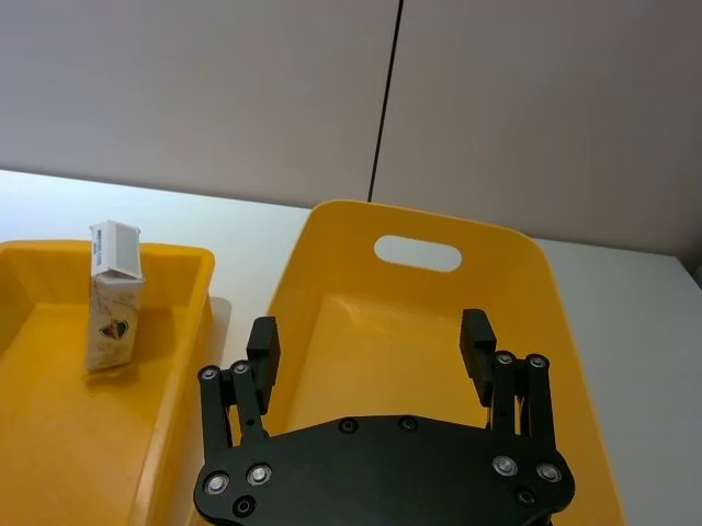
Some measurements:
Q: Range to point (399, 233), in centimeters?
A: Approximately 39.3 cm.
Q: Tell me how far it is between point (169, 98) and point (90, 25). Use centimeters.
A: Approximately 9.4 cm.
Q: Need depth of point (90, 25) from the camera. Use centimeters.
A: Approximately 42.9 cm.
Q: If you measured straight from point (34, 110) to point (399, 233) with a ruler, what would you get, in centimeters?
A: Approximately 44.4 cm.
